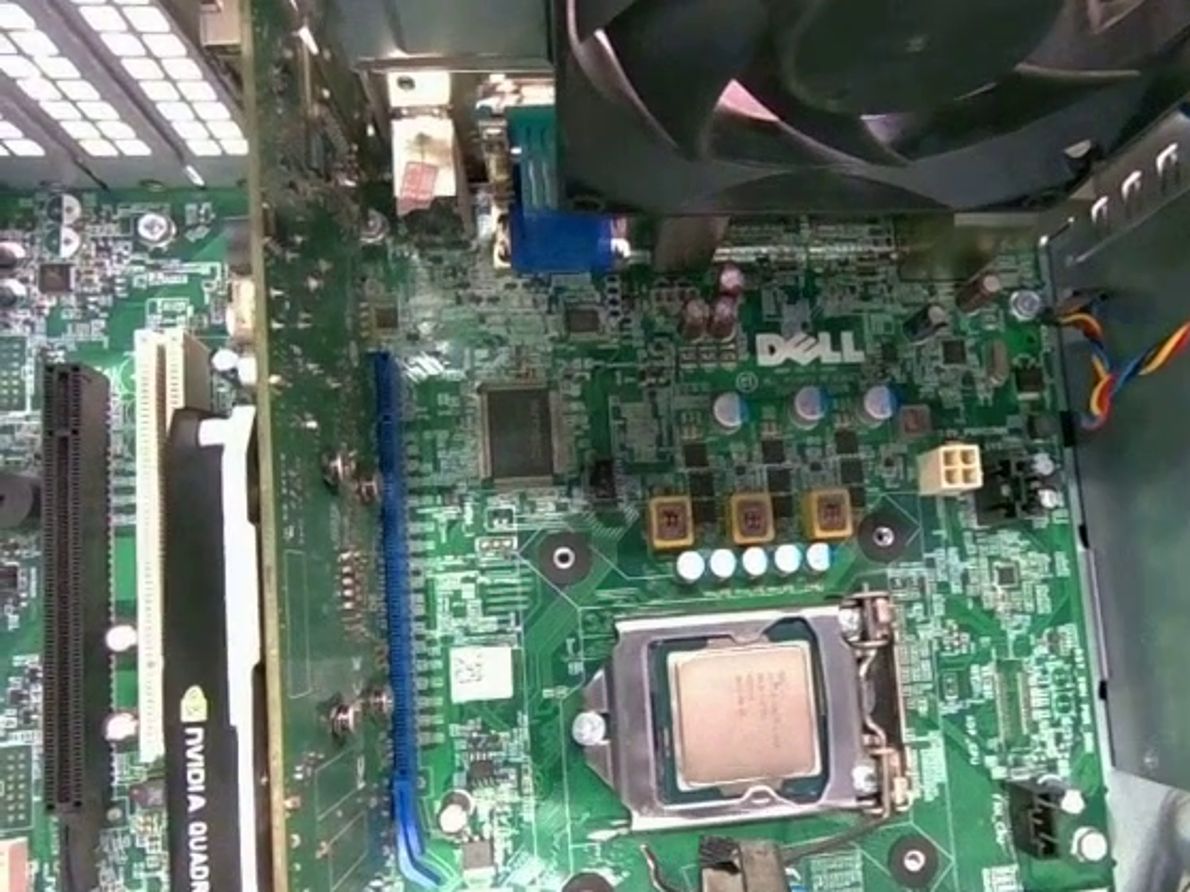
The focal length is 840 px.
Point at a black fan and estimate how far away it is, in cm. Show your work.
Location: (697, 105)
Edge pixels: (558, 106), (1169, 106)
Size in the image = 1169 - 558 = 611 px
True size ≈ 9.2 cm
Distance = focal length · true size / size in the image = 840 · 9.2 / 611 = 12.6 cm
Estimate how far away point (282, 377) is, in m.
0.119
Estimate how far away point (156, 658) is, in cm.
16.3
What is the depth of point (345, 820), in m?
0.136
